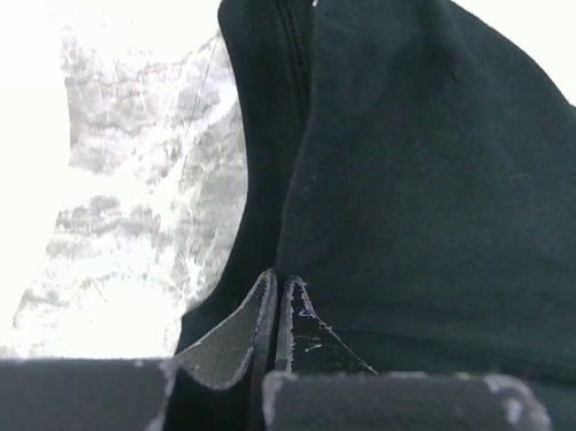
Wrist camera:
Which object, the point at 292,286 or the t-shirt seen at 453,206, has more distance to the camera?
the t-shirt seen at 453,206

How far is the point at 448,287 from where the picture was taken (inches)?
7.0in

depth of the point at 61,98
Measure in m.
0.155m

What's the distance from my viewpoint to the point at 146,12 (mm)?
155mm

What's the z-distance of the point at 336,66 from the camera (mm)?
159mm

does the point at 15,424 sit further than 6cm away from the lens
no

